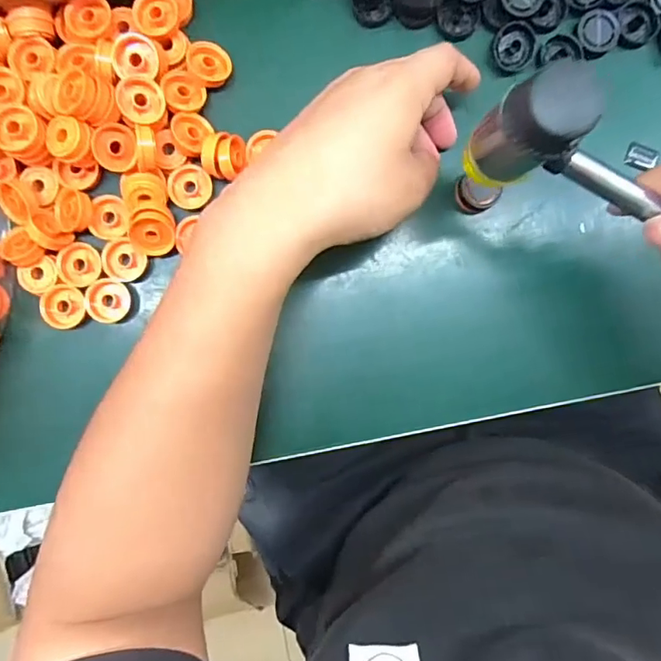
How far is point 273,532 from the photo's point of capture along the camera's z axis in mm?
453

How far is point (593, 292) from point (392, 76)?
0.228m

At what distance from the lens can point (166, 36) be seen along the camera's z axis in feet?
0.975

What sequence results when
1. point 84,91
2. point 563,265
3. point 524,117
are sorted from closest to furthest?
point 524,117
point 84,91
point 563,265

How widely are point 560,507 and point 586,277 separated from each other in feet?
0.531

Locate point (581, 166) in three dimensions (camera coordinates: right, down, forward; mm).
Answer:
(110, -72, 225)

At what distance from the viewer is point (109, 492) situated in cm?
24.0

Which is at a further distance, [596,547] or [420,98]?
[596,547]

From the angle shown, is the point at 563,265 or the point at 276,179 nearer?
the point at 276,179

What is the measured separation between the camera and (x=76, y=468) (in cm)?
25.0

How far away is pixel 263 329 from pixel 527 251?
22.5 cm

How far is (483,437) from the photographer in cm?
46.2

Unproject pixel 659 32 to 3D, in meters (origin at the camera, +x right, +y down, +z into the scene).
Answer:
(0.202, -0.183, 0.313)

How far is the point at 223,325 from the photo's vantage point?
226 millimetres

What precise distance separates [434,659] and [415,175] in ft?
0.788

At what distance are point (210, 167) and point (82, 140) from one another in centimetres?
7.1

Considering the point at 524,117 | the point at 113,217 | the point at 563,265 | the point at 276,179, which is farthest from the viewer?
the point at 563,265

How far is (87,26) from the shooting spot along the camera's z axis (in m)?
0.293

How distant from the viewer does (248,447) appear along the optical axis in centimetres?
28.5

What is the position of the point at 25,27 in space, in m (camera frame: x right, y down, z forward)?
(-0.173, -0.172, 0.290)

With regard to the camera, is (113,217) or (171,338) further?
(113,217)

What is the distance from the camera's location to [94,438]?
25.3 centimetres
